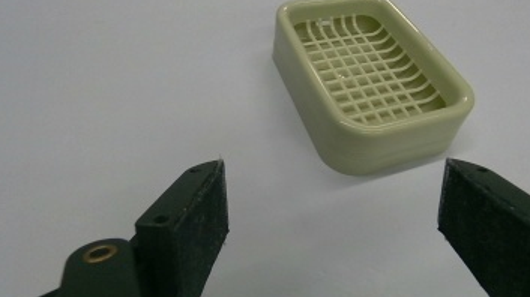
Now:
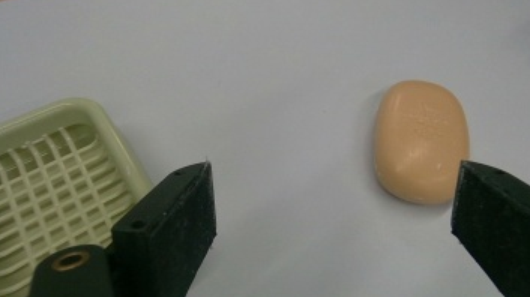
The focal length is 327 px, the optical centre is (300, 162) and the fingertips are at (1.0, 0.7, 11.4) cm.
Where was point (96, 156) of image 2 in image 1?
[382, 41]
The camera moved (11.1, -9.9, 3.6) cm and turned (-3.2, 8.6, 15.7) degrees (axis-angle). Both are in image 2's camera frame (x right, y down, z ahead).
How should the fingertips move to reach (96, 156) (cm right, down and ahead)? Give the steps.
Same point in image 1: (382, 41)
Lens distortion: small
Without the rotation = (382, 41) rotated by (3.2, -8.6, -15.7) degrees = (295, 11)
Shift in x = 295 - 96 = 199 px
Pixels from centre = 295 - 300 = -5 px
Depth = (focal length * move right - pixels from centre * move ahead) / shift = (327 * 11.1 - (-5) * 3.6) / 199 = (3629.7 - (-18)) / 199 = 3647.7 / 199 = 18.3 cm
Right of the camera = (x - centre x) * depth / focal length = (96 - 300) * 18.3 / 327 = -11.4 cm
Down from the camera = (y - centre y) * depth / focal length = (156 - 162) * 18.3 / 327 = -0.3 cm
Offset = (right, down, depth) - fingertips = (-11.4, -0.3, 18.3) - (1.0, 0.7, 11.4) = (-12.4, -1.0, 6.9) cm
Would the fingertips close on that exact spot? no
